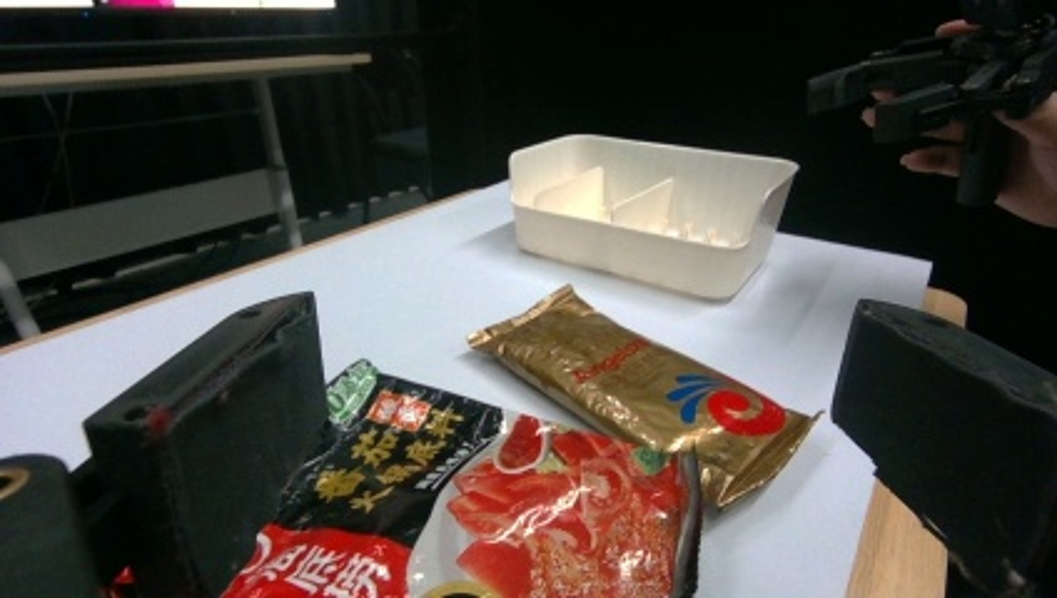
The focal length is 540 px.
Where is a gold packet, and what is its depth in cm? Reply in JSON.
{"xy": [636, 389], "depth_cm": 30.3}
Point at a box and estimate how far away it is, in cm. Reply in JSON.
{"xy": [654, 213], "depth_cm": 53.2}
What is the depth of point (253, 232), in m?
2.255
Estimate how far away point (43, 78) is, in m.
0.890
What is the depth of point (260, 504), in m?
0.068
